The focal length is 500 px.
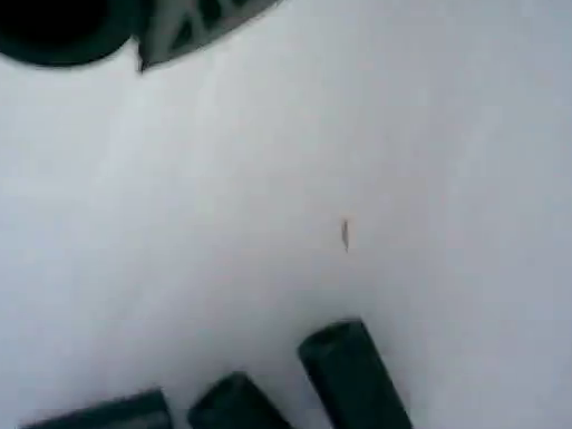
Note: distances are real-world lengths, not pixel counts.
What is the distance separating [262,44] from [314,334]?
0.168 metres

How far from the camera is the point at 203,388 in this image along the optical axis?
26.9 cm

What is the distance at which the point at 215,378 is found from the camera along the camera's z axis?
0.270 metres

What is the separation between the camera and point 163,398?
0.865ft

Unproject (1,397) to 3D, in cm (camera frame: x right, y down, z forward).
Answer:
(-14.9, 9.6, 26.1)

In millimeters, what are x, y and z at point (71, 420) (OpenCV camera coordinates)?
(-110, 106, 258)

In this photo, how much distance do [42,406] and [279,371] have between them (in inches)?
4.91

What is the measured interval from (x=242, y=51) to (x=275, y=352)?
17.1 cm

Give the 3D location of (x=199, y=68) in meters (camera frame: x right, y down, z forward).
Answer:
(-0.051, -0.085, 0.291)

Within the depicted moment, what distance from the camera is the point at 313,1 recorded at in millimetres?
298

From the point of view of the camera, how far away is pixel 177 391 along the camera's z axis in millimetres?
268

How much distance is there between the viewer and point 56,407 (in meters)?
0.262

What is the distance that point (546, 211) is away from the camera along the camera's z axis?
29.1 centimetres

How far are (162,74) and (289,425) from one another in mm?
206

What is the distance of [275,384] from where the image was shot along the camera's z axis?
0.889 feet

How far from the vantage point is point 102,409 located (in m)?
0.261
